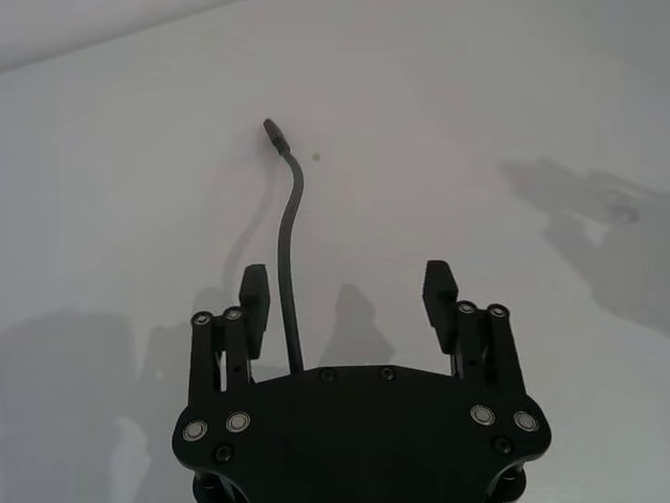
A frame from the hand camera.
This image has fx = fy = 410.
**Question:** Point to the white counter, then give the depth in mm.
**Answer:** (x=471, y=105), 336 millimetres

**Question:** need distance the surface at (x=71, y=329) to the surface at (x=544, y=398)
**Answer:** I get 294 millimetres.

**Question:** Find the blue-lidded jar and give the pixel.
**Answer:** I can't spot any blue-lidded jar.

